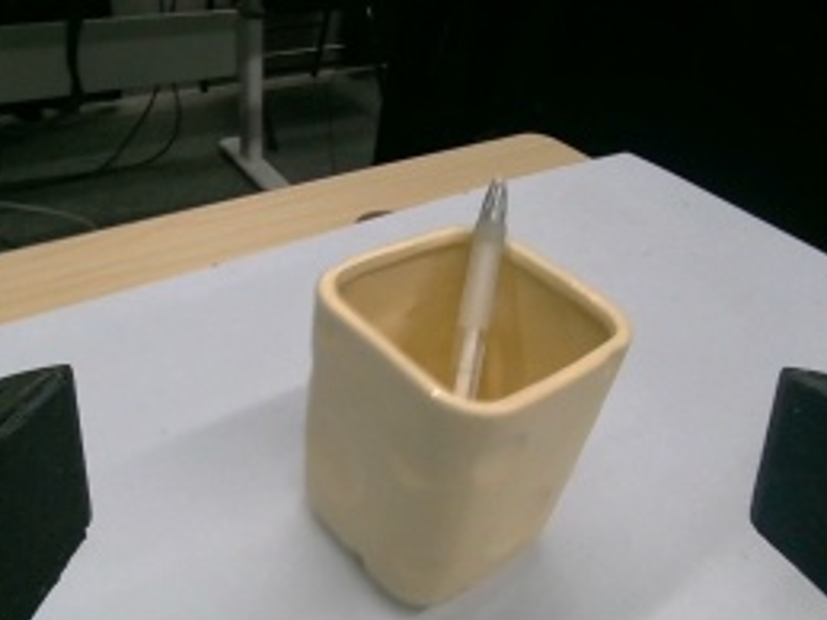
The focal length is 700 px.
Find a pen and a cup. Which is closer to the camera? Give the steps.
Pen: pixel (480, 289), depth ≈ 24.2 cm
Cup: pixel (458, 413), depth ≈ 18.8 cm
Comparison: 18.8 < 24.2
Answer: cup
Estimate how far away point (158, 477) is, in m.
0.294
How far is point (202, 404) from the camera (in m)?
0.328
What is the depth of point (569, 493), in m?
0.311
